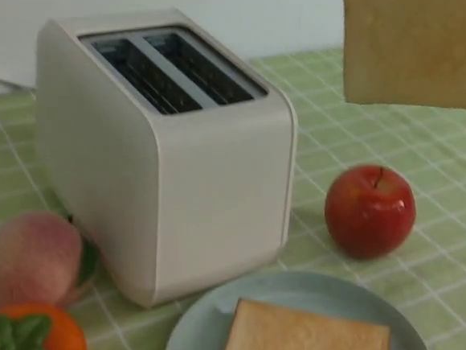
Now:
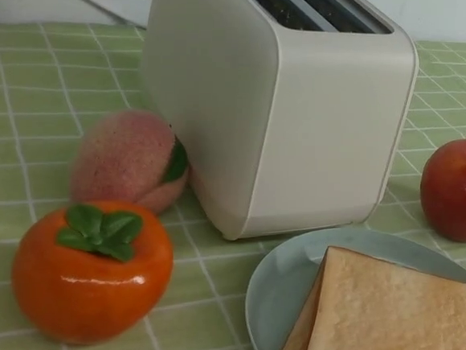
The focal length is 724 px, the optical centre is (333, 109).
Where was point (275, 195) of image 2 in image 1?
[180, 263]
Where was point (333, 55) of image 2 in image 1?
[209, 131]
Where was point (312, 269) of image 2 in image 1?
[225, 322]
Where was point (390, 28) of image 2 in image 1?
[266, 88]
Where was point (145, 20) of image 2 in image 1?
[42, 82]
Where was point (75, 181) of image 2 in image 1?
out of view
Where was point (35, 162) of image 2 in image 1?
out of view
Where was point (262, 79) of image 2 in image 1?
[144, 166]
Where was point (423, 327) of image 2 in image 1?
out of view
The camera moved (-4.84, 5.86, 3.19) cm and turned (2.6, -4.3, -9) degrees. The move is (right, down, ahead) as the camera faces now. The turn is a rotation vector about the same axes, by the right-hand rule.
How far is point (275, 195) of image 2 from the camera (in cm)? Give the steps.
Match in image 1: (180, 263)
Lens distortion: small
Without the rotation = (180, 263) rotated by (-2.6, 4.3, 9) degrees = (210, 274)
Shift in y = 274 - 195 = 79 px
Pixels from centre = 274 - 109 = 165 px
Depth = (focal length × move down - pixels from centre × move ahead) / shift = (724 × 5.86 - 165 × 3.19) / 79 = (4242.64 - 526.35) / 79 = 3716.29 / 79 = 47.0 cm
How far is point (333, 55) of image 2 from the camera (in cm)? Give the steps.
Match in image 1: (209, 131)
Lens distortion: small
Without the rotation = (209, 131) rotated by (-2.6, 4.3, 9) degrees = (259, 148)
Shift in y = 148 - 55 = 93 px
Pixels from centre = 148 - 109 = 39 px
Depth = (focal length × move down - pixels from centre × move ahead) / shift = (724 × 5.86 - 39 × 3.19) / 93 = (4242.64 - 124.41) / 93 = 4118.23 / 93 = 44.3 cm
